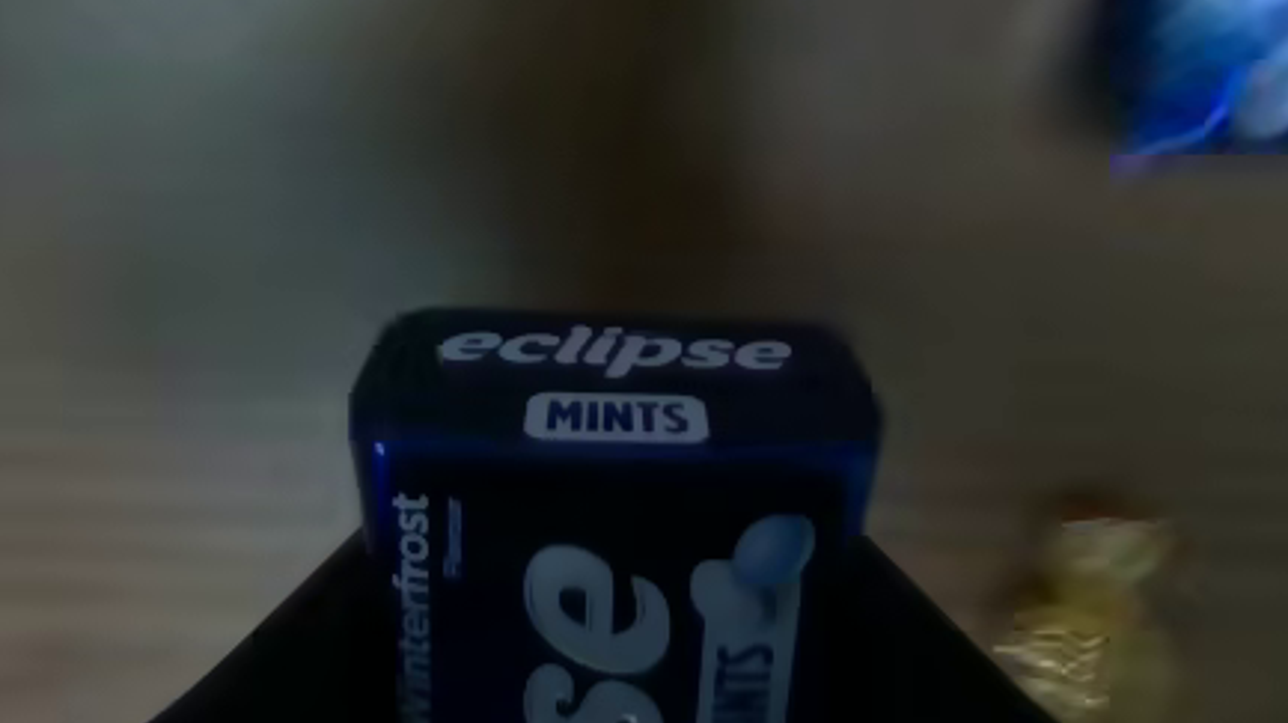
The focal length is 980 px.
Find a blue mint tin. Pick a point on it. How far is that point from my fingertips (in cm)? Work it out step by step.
Where the fingertips would meet: at (631, 523), depth ≈ 9.9 cm
Blue mint tin: at (614, 423), depth ≈ 6.5 cm
Ahead = object depth − fingertip depth = 6.5 − 9.9 = -3.4 cm
Right of the fingertips ≈ -0.1 cm
Down from the fingertips ≈ -1.7 cm
Straight-line distance = √(ahead² + right² + down²) = √((-3.4)² + (-0.1)² + (-1.7)²) = 3.8 cm
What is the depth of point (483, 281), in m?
0.135
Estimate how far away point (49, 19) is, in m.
0.119
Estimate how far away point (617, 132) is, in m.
0.130
